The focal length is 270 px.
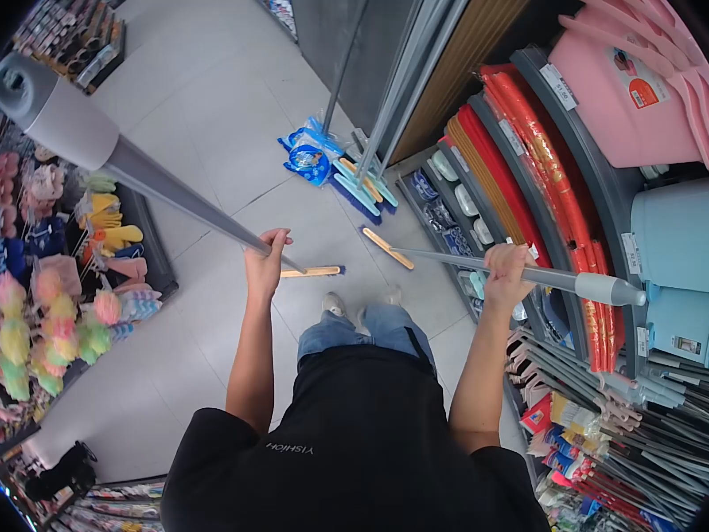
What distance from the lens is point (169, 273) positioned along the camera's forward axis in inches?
54.27

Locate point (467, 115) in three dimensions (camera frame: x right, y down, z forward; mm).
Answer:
(327, -441, 653)

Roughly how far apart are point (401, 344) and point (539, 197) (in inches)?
20.88

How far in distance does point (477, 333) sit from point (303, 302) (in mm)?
1193

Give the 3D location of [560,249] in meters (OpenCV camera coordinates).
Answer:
(0.565, -0.046, 0.587)

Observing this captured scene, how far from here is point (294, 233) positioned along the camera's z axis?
1501mm

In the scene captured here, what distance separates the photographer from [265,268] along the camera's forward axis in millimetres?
434

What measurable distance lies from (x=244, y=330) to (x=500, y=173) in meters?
0.772

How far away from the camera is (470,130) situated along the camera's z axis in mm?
690

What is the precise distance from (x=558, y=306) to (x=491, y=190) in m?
0.483

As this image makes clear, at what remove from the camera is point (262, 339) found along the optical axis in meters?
0.433

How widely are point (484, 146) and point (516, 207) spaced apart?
20.8cm

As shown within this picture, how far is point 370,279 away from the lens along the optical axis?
1.482 metres

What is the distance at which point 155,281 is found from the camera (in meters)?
1.315

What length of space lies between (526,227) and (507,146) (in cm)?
26.3

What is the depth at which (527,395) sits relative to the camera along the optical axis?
1290mm

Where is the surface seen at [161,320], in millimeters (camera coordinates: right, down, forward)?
(-1270, 352, 1433)

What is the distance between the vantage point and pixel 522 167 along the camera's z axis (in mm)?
579
